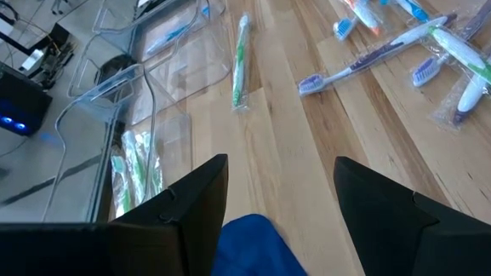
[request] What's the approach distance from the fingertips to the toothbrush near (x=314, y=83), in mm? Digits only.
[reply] 237
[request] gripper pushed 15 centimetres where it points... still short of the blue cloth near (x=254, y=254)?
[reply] Nope.
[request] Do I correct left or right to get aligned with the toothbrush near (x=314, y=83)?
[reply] right
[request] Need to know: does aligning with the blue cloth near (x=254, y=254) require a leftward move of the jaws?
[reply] Yep.
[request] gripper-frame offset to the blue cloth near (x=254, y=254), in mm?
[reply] left: 15, down: 155, forward: 113
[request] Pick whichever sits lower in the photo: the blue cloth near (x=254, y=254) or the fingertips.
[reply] The blue cloth near (x=254, y=254).
